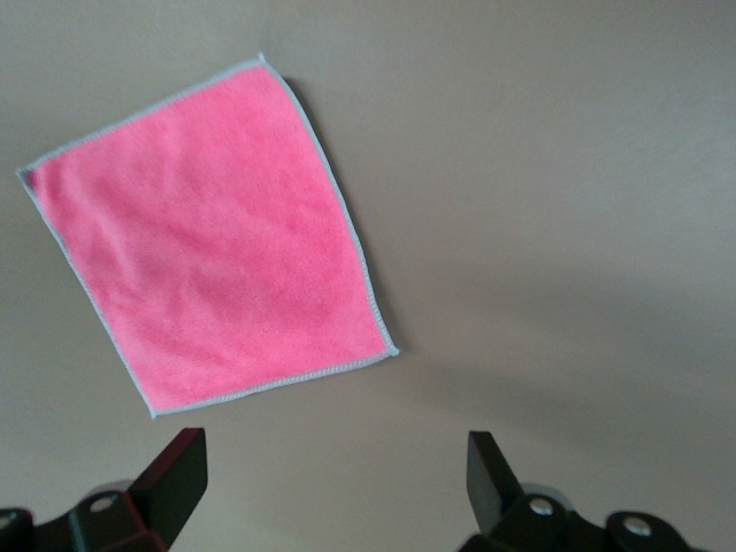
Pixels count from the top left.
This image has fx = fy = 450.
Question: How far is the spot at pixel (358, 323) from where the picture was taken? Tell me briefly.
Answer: The spot at pixel (358, 323) sits 35.4 centimetres from the camera.

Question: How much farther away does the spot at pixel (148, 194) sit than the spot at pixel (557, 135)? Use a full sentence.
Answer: From the viewpoint, the spot at pixel (148, 194) is farther than the spot at pixel (557, 135) by approximately 4.6 centimetres.

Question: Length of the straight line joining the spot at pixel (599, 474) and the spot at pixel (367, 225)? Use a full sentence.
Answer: The spot at pixel (599, 474) and the spot at pixel (367, 225) are 28.0 centimetres apart.

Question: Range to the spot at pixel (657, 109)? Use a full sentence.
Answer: From the viewpoint of this photo, the spot at pixel (657, 109) is 29.0 centimetres away.

